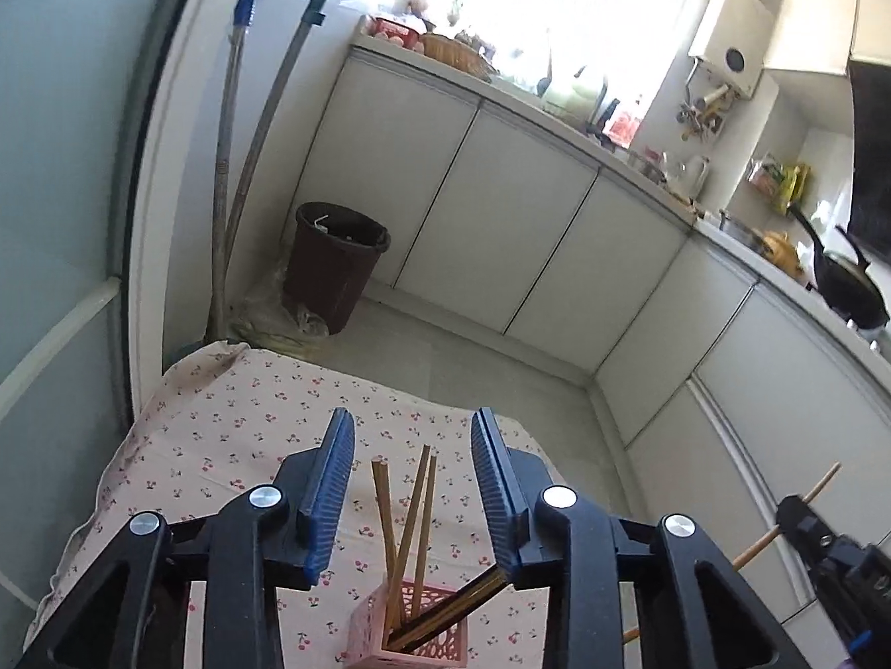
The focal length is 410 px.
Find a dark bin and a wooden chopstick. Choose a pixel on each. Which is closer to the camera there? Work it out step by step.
Dark bin: pixel (328, 272), depth ~ 97.7 cm
Wooden chopstick: pixel (420, 573), depth ~ 27.5 cm
Comparison: 27.5 < 97.7
Closer to the camera: wooden chopstick
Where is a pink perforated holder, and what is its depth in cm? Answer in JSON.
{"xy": [446, 652], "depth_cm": 25.4}
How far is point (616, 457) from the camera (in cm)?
112.8
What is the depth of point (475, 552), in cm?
43.4
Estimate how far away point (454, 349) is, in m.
1.329
